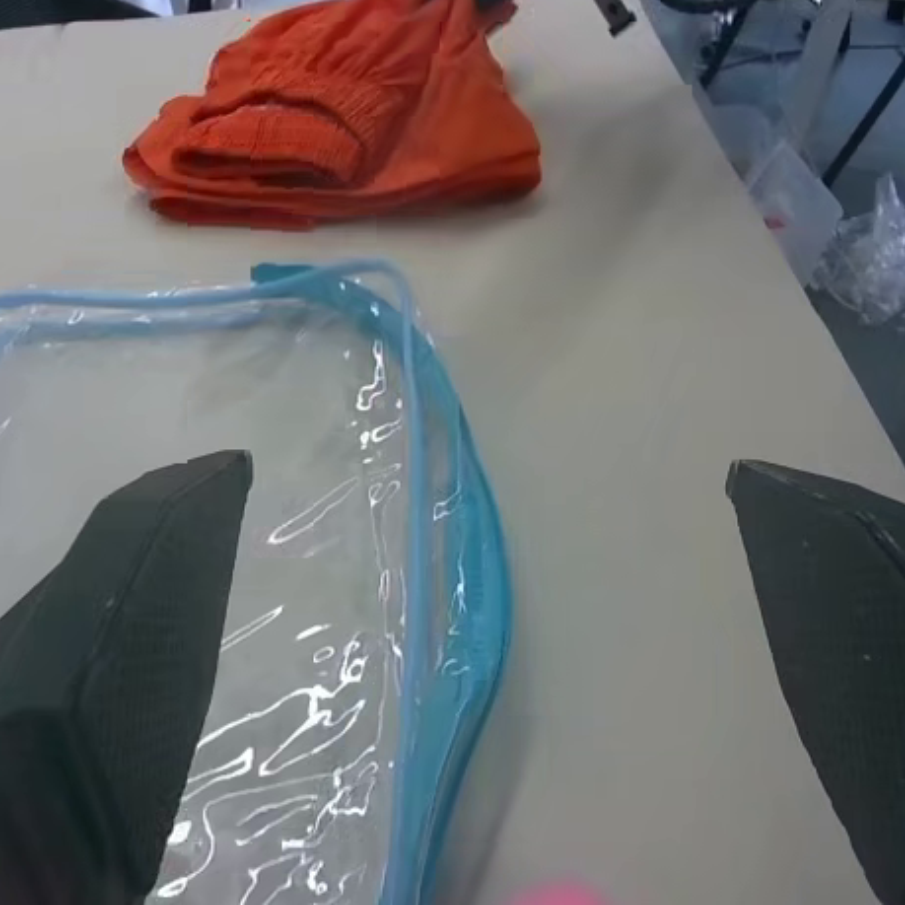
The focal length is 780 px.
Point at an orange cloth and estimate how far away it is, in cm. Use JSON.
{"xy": [353, 107], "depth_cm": 38.2}
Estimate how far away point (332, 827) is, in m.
0.17
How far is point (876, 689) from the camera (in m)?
0.07
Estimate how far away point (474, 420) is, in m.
0.27
